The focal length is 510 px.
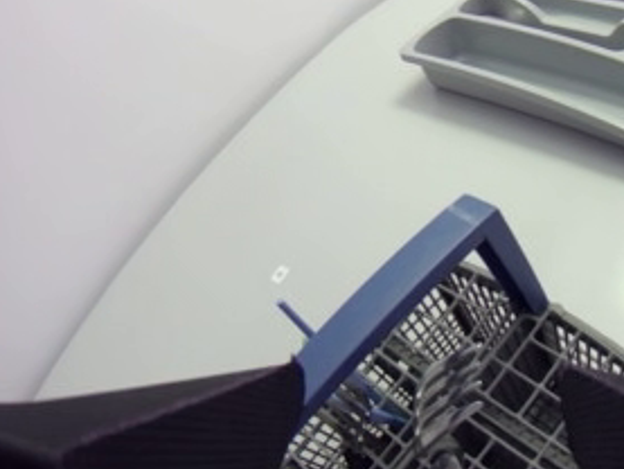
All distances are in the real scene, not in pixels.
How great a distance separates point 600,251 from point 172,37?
579mm

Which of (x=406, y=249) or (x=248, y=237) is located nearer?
(x=406, y=249)

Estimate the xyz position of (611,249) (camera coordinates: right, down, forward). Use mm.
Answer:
(229, 11, 345)

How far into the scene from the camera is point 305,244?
1.703 feet

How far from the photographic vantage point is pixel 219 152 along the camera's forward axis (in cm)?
74.8

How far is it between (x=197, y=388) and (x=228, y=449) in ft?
0.038

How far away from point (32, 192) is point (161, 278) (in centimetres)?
20.6

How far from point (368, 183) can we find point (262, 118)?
0.853 ft

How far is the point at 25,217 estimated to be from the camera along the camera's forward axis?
590 mm

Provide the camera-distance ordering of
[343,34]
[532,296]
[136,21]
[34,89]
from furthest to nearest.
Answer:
[343,34] > [136,21] > [34,89] > [532,296]

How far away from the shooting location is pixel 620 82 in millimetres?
409

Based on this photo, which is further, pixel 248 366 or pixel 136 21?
pixel 136 21

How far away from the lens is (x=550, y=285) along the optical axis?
0.356 meters

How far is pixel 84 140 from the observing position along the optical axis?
614 mm

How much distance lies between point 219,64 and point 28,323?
1.467 ft

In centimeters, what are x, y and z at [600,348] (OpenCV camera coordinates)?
(13.2, 5.4, 20.6)

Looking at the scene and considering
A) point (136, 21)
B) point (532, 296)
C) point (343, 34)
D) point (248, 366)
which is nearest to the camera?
point (532, 296)

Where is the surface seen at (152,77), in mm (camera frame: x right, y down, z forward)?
(-223, -204, 643)

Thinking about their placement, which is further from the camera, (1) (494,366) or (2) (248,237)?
(2) (248,237)

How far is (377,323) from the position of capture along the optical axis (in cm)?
16.2

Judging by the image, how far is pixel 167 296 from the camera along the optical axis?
0.589 meters

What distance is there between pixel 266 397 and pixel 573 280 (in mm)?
329

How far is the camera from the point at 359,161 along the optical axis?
55.5cm
